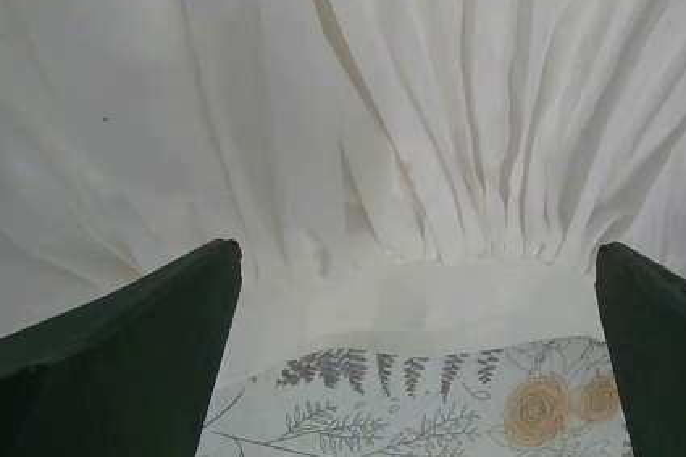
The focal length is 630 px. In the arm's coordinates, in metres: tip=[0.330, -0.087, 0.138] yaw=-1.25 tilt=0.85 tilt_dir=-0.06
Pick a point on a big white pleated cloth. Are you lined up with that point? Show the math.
Big white pleated cloth: pixel (420, 42)
Spot straight below the gripper: (332, 204)
Error right in the image ≈ 0.037 m
Error up in the image ≈ 0.057 m
Image right, in the arm's axes = (cos(yaw), sin(yaw)) = (cos(-1.25), sin(-1.25)) = (0.315, -0.949)
Image up, in the arm's axes = (-sin(yaw), cos(yaw)) = (0.949, 0.315)
Move = error right · image right + error up · image up = 0.037 · (0.315, -0.949) + 0.057 · (0.949, 0.315) = (0.066, -0.017) m
Target = tip + move = (0.330, -0.087) + (0.066, -0.017) = (0.396, -0.104) m
Length of the move = √(0.066² + (-0.017)²) = 0.068 m
Lined up (within 0.02 m)? 0.068 ≥ 0.02, so no
